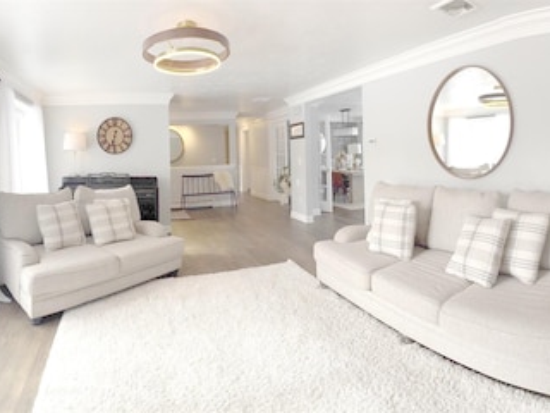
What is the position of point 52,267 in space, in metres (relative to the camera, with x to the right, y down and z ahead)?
(-1.59, 0.44, 3.45)

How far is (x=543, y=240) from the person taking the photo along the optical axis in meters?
2.91

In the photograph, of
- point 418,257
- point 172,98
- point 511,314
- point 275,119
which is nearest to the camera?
point 511,314

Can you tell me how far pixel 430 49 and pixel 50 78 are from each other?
4062 mm

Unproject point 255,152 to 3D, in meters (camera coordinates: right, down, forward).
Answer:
(-0.50, -1.36, 12.16)

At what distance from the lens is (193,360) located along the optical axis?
8.92 feet

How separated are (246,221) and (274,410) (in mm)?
6066

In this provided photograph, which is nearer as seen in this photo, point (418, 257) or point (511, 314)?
point (511, 314)

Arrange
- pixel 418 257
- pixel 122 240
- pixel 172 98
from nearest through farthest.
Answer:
1. pixel 418 257
2. pixel 122 240
3. pixel 172 98

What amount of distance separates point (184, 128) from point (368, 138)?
254 inches

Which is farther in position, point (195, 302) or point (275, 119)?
point (275, 119)

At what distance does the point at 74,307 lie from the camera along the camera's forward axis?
11.8 feet

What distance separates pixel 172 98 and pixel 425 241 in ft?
16.6

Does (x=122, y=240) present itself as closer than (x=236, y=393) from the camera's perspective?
No

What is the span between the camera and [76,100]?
6.75 meters

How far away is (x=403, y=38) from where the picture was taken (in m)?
4.07

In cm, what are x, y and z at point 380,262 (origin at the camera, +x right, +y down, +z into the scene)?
(73, 38, 335)

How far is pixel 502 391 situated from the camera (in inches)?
91.1

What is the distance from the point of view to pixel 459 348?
249cm

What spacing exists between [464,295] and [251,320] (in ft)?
4.61

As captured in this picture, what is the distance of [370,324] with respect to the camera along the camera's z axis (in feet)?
10.5

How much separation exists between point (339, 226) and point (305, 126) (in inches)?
68.3

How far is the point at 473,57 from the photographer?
407cm
